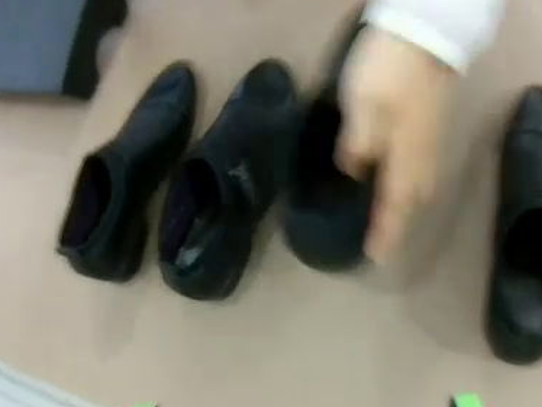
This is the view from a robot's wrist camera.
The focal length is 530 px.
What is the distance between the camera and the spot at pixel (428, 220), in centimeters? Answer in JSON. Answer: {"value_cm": 49.3}
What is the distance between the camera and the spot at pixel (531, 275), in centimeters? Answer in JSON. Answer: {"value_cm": 39.2}
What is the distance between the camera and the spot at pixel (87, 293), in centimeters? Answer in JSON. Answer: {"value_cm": 59.0}
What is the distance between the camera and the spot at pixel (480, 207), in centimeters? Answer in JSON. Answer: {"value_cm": 48.1}
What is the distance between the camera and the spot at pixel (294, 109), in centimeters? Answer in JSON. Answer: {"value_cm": 56.3}
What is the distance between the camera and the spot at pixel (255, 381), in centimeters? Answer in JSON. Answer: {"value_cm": 49.7}
